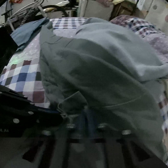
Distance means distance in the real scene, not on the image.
Going straight from the spot at (135,89) to the spot at (18,69) covers 0.312m.
Going straight from the spot at (63,86) to the spot at (102,87) covers 0.071m.
Going straight from the spot at (134,91) to the spot at (62,107) covers 0.133m.
The spot at (135,89) is at a depth of 0.117m.
